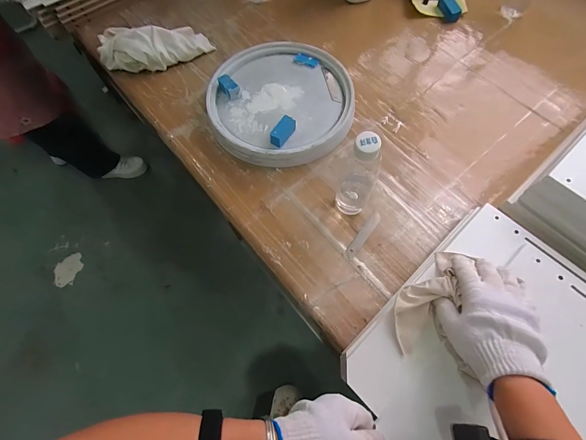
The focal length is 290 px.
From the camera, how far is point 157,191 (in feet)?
5.004

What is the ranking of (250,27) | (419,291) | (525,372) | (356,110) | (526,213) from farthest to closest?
1. (250,27)
2. (356,110)
3. (526,213)
4. (419,291)
5. (525,372)

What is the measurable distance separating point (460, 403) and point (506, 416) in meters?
0.075

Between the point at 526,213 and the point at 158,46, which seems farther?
the point at 158,46

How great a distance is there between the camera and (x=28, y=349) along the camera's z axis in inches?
49.71

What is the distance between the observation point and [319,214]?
52.9 centimetres

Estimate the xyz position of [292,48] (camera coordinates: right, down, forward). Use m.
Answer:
(-0.002, -0.382, 0.659)

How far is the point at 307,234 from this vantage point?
513 millimetres

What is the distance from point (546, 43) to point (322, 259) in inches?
31.15

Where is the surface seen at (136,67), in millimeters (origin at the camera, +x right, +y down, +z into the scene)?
(-351, -342, 661)

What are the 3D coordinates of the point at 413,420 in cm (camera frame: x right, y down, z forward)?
(14.2, 23.6, 34.8)

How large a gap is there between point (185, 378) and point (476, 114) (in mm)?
1376

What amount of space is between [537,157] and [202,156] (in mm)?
654

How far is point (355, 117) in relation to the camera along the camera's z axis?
61.3cm

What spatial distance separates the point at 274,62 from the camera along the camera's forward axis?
653 mm

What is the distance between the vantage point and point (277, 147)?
56.1 centimetres

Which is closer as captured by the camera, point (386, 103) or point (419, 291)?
point (419, 291)

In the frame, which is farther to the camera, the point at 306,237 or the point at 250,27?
the point at 250,27

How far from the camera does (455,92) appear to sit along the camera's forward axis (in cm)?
64.0

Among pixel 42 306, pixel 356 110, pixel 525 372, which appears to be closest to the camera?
pixel 525 372

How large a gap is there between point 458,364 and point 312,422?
190 millimetres

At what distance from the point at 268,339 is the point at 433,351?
100.7 centimetres

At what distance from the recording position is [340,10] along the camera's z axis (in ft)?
2.547
